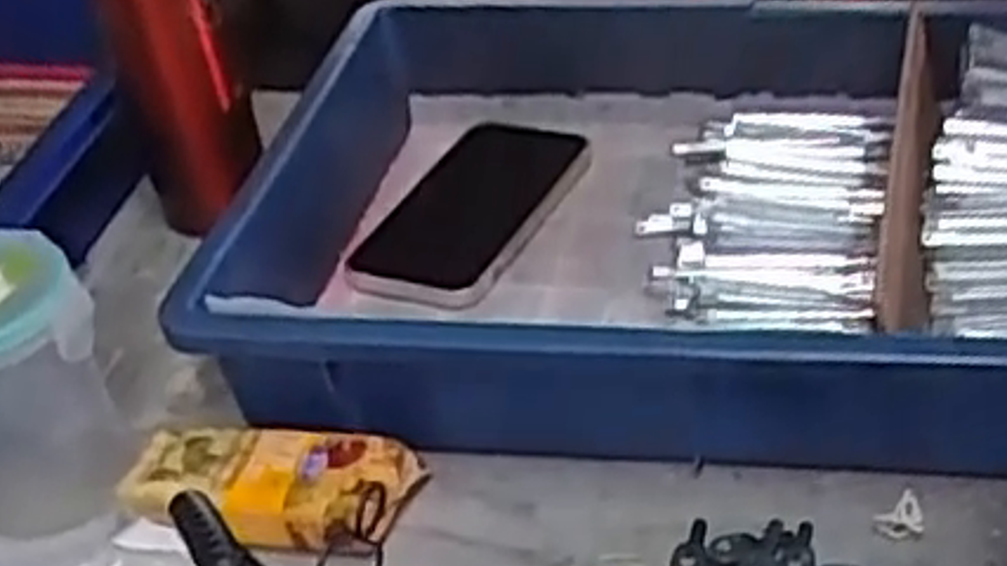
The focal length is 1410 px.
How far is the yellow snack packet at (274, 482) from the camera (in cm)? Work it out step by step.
Opposite edges: (123, 478), (413, 496)
Real span ≈ 11.8 cm
Span in pixels = √((413 − 123)² + (496 − 478)²) = 291 px
Depth = focal length × real span ÷ span in pixels = 1410 × 11.8 ÷ 291 = 57.2 cm
